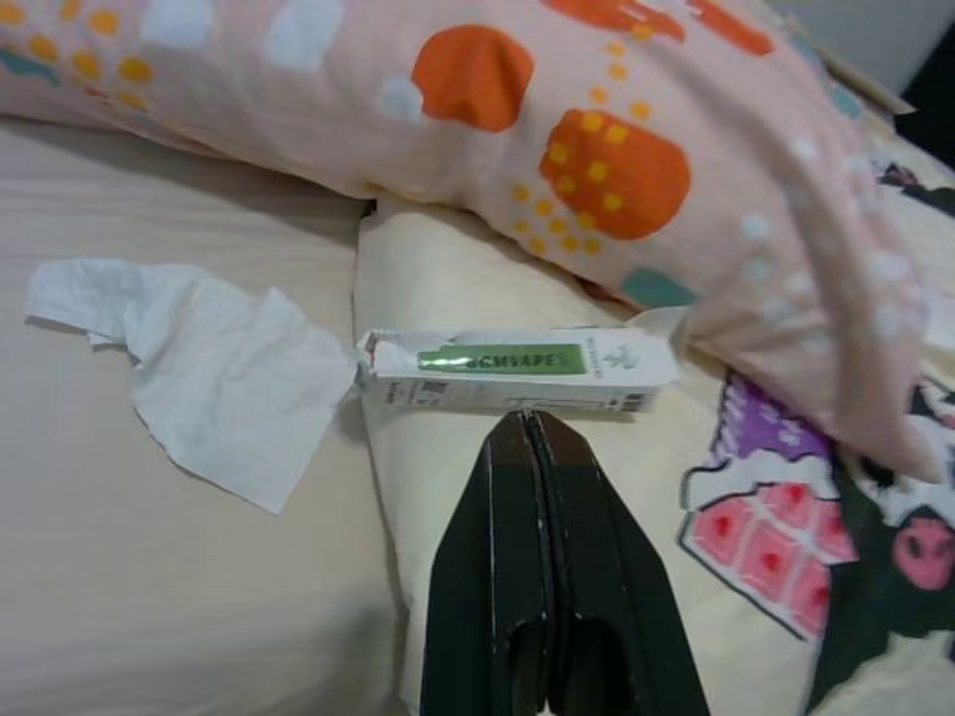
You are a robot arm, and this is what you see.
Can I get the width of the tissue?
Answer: ~0.083 m
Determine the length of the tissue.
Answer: ~0.168 m
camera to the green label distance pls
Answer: ~0.273 m
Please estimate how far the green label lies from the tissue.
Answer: ~0.148 m
